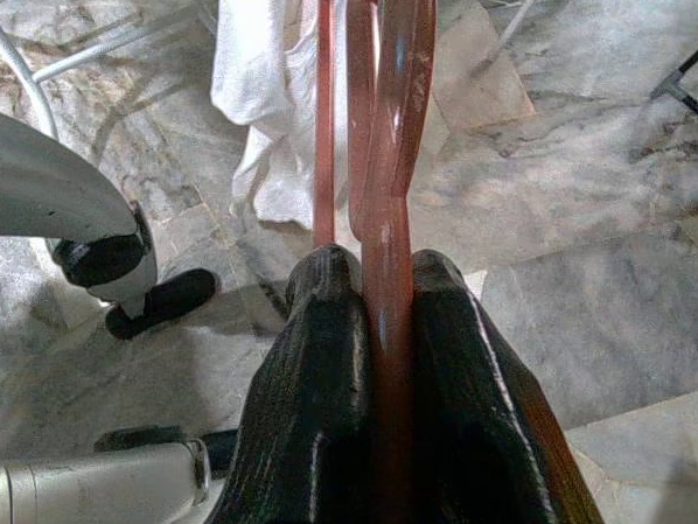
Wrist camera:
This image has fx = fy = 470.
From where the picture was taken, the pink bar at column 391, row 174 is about 78 mm away.
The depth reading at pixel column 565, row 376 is 788 mm.
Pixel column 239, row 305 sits 789 mm from the camera.
